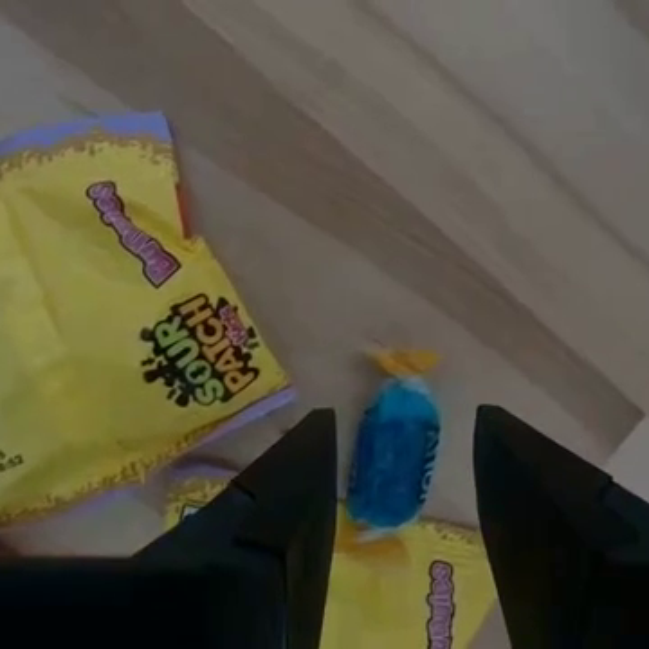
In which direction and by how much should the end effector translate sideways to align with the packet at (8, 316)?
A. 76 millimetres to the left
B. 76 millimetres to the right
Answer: A
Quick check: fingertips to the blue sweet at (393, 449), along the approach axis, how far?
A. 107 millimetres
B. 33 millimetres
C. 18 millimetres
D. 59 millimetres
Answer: C
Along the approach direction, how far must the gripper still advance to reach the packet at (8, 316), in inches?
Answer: 0.5 inches
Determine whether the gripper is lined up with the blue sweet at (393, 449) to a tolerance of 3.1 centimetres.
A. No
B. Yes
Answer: B
